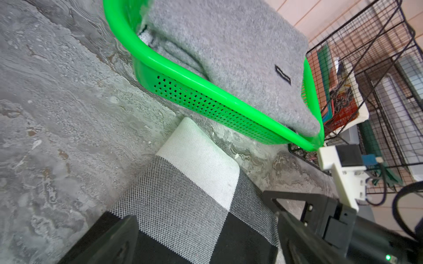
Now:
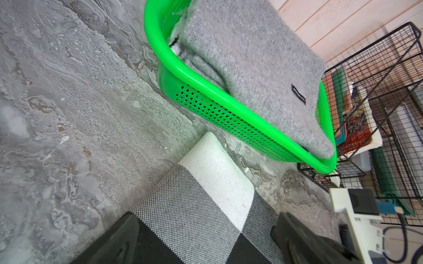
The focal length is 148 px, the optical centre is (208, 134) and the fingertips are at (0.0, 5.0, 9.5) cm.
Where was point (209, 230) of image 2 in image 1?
[196, 215]
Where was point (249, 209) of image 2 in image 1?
[235, 186]
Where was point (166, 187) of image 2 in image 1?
[144, 180]
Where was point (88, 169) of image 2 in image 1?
[67, 172]
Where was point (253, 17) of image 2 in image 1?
out of view
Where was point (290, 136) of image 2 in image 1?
[275, 118]
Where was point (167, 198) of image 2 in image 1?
[147, 191]
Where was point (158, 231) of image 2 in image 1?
[141, 225]
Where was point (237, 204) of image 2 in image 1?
[222, 184]
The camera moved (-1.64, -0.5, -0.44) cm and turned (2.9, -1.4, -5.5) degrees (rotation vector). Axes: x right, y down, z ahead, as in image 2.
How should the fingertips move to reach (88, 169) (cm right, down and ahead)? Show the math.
Match in image 1: (67, 172)
Lens distortion: small
Corrected for the turn = (67, 172) rotated by (-2.9, 1.4, 5.5) degrees = (69, 166)
Parallax in x = 69 - 88 = -19 px
Pixels from centre = 69 - 208 = -139 px
Depth = (focal length * move right - pixels from centre * move ahead) / parallax = (148 * (-1.64) - (-139) * (-0.44)) / (-19) = (-242.72 - 61.16) / (-19) = -303.88 / (-19) = 16.0 cm
Right of the camera ≈ -12.9 cm
Down from the camera ≈ 3.5 cm
From the fingertips = (right, down, depth) - fingertips = (-12.9, 3.5, 16.0) - (0.0, 5.0, 9.5) = (-12.9, -1.5, 6.5) cm
Between the fingers? no
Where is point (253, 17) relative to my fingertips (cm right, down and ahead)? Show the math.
Match in image 1: out of view, so can't triangulate
Depth ≈ 22.5 cm
Right of the camera ≈ 6.8 cm
Down from the camera ≈ -16.6 cm
From the fingertips = (right, down, depth) - fingertips = (6.8, -16.6, 22.5) - (0.0, 5.0, 9.5) = (6.8, -21.6, 13.0) cm
Between the fingers? no
